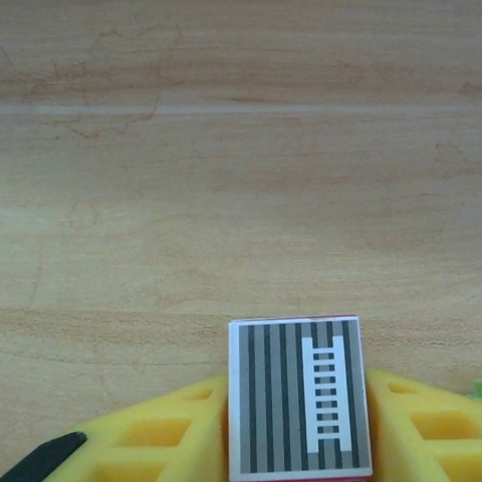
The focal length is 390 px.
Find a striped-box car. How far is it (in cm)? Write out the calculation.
Pixel: (297, 384)
Edges: (229, 399), (364, 397)
Apparent size = sqrt((364 - 229)^2 + (399 - 397)^2) = 135 px
Actual size ≈ 2.6 cm
Distance from the camera = focal length * actual size / apparent size = 390 * 2.6 / 135 = 7.5 cm
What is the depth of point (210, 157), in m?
0.129
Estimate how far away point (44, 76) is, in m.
0.141
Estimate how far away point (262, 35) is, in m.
0.142
